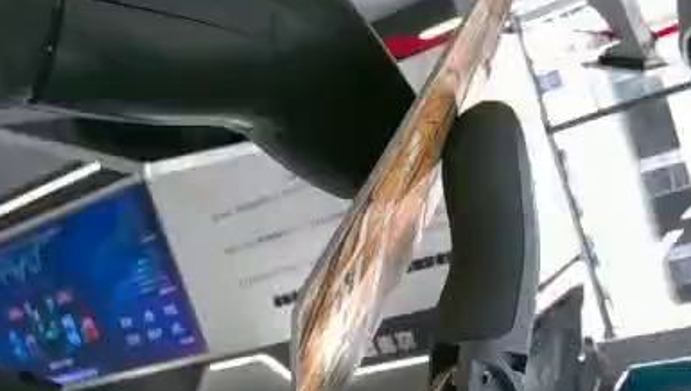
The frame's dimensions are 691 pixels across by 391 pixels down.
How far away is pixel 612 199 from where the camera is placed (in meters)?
5.554

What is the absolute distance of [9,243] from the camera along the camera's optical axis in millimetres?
6960

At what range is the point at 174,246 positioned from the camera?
6527mm

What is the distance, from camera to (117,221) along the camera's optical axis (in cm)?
659.7

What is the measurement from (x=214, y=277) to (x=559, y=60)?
319.4 centimetres

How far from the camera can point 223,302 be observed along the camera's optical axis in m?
6.442

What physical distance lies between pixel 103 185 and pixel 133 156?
578.5 cm

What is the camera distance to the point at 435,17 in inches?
206.94

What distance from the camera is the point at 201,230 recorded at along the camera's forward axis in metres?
6.408

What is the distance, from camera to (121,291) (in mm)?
6695

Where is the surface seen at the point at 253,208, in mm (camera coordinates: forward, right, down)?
(6174, -696, 119)

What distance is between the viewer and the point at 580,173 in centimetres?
563.9

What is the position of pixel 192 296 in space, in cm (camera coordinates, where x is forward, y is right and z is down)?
(653.6, -124.6, 85.2)

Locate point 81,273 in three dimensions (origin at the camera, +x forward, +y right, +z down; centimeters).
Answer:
(679.1, -221.3, 67.9)
